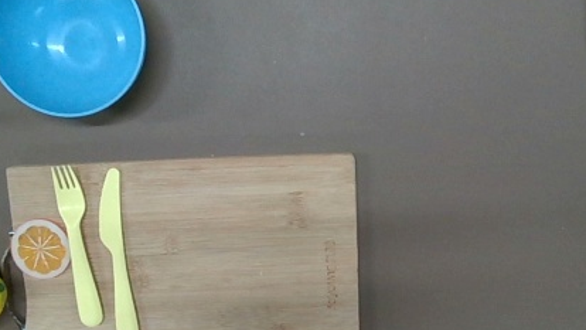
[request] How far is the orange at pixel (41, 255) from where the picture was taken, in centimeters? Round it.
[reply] 52 centimeters
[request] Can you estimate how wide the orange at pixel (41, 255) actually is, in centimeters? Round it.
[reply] 5 centimeters
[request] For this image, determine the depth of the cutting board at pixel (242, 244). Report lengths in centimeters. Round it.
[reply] 53 centimeters
